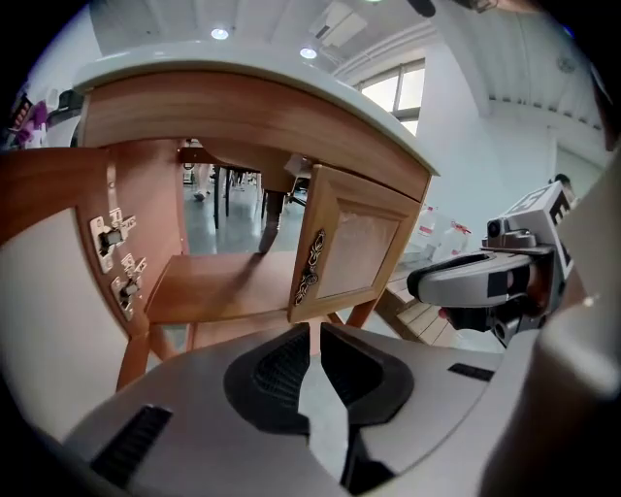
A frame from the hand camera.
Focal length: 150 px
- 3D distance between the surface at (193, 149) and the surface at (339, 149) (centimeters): 47.0
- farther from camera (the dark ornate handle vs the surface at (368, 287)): surface at (368, 287)
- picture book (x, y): Not in frame.
